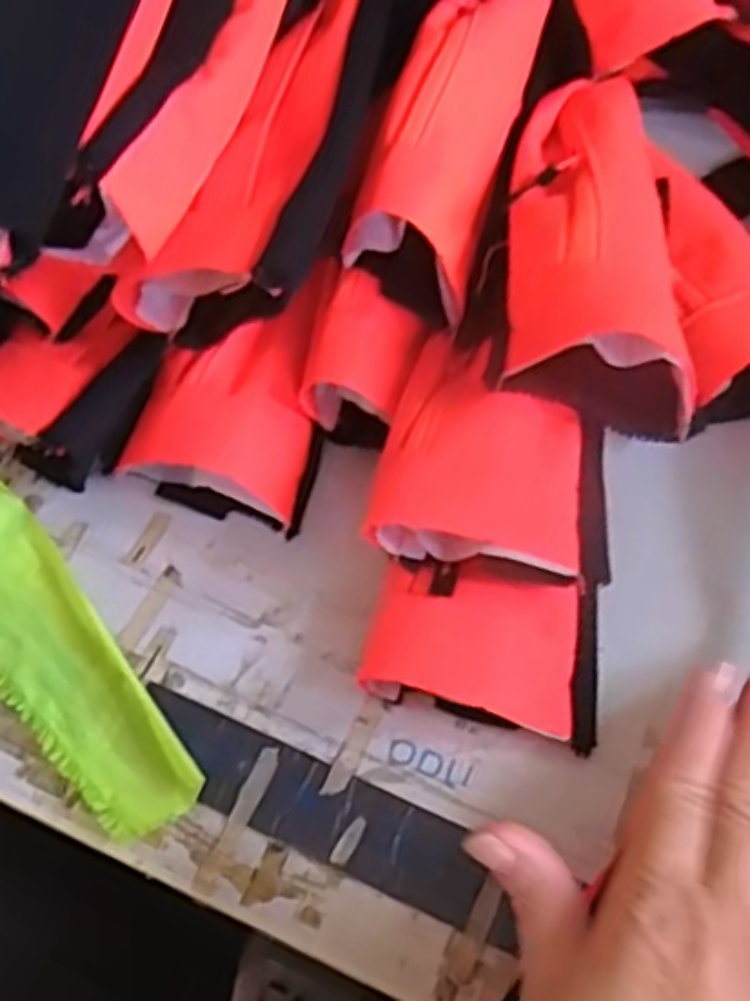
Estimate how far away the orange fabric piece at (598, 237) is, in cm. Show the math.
Endpoints: (605, 78), (605, 428)
True size ≈ 16.3 cm
Apparent size = 428 - 78 = 350 px
Focal length ≈ 1020 px
Depth = focal length · true size / apparent size = 1020 · 16.3 / 350 = 47.5 cm
